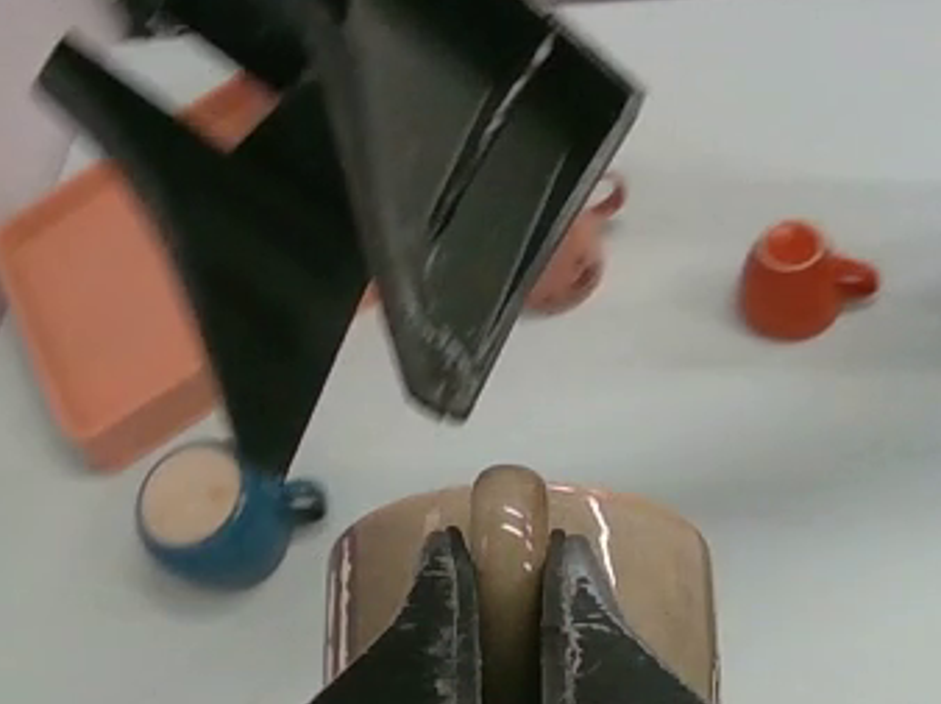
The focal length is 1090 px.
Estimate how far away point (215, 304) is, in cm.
28.7
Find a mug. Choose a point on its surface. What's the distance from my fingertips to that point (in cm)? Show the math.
Where the fingertips would meet: pixel (519, 563), depth ~ 14.9 cm
Mug: pixel (218, 521), depth ~ 61.6 cm
Ahead = object depth - fingertip depth = 61.6 - 14.9 = 46.7 cm
Right of the fingertips ~ -17.6 cm
Down from the fingertips ~ 3.2 cm
Distance = sqrt(ahead**2 + right**2 + down**2) = sqrt(46.7**2 + (-17.6)**2 + 3.2**2) = 50.0 cm
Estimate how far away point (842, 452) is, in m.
0.629
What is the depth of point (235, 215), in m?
0.296
